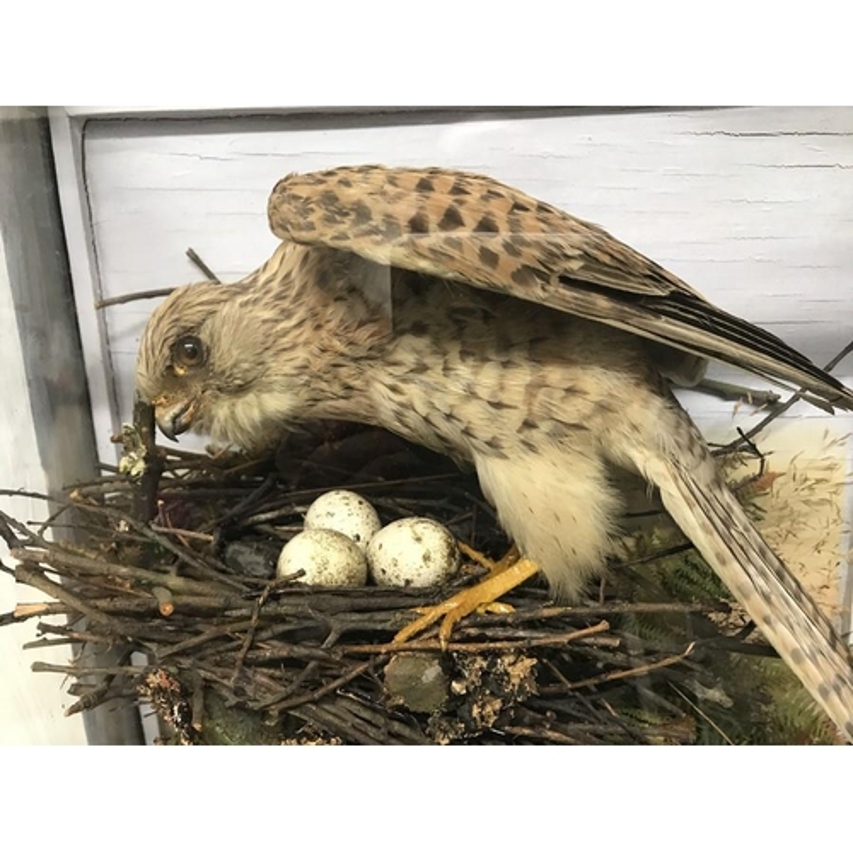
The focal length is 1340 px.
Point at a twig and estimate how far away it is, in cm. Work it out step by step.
Location: (632, 671)
Opposite edges: (570, 688), (691, 652)
Size in the image = √((691 - 570)² + (688 - 652)²) = 126 px
True size ≈ 4.9 cm
Depth = focal length · true size / size in the image = 1340 · 4.9 / 126 = 52.1 cm
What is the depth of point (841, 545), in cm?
53.5
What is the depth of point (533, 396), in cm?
51.4
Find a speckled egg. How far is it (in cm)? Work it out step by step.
Location: (413, 555)
Opposite edges: (367, 558), (458, 551)
Size in the image = √((458 - 367)² + (558 - 551)²) = 91 px
True size ≈ 3.6 cm
Depth = focal length · true size / size in the image = 1340 · 3.6 / 91 = 53.0 cm
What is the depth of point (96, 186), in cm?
54.8
